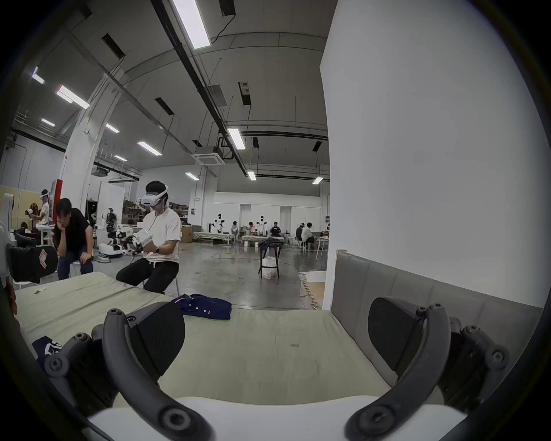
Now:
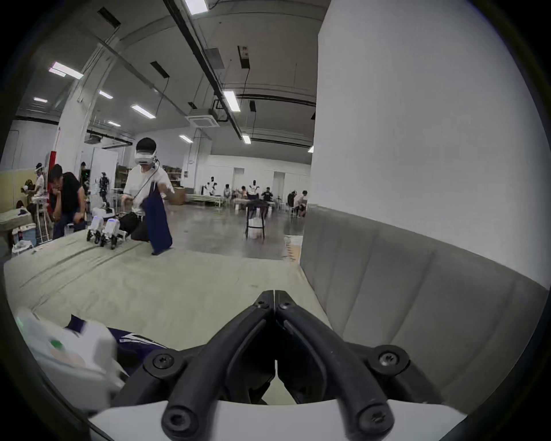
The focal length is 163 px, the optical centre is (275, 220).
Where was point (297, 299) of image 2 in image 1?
[343, 355]
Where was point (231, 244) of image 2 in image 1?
[246, 286]
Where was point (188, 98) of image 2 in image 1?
[193, 136]
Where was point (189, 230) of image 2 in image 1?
[200, 272]
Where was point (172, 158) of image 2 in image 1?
[179, 195]
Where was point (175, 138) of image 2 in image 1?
[181, 176]
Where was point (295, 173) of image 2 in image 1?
[301, 206]
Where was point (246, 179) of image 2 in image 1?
[253, 215]
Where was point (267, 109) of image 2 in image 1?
[270, 145]
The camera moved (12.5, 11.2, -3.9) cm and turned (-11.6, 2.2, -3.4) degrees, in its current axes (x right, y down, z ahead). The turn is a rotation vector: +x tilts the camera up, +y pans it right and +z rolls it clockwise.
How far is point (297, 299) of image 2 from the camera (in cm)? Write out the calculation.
In image 1: (343, 355)
Lens distortion: too large to triangulate
Depth ≈ 62.8 cm
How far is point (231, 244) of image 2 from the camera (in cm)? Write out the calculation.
In image 1: (246, 286)
Lens distortion: small
Without the rotation = (246, 286) rotated by (11.6, -2.2, 3.4) degrees = (239, 249)
Parallax in x = 239 - 231 = 8 px, too small to triangulate
Depth ≈ 270.8 cm
